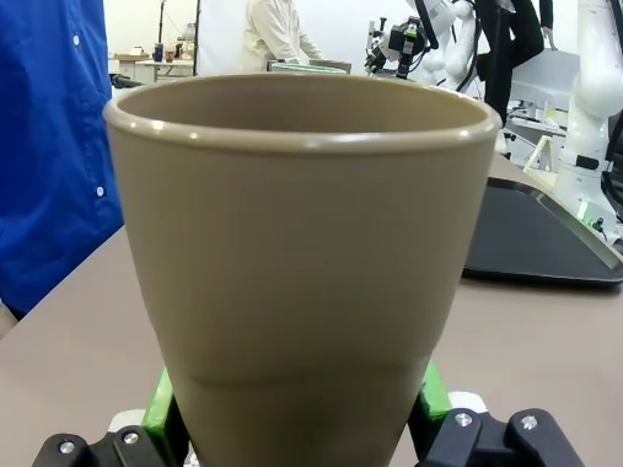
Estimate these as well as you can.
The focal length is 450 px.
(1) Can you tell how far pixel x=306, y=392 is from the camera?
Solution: 80 millimeters
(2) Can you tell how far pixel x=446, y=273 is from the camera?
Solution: 77 millimeters
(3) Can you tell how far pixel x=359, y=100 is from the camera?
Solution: 117 millimeters
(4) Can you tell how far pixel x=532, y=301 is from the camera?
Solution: 371 millimeters
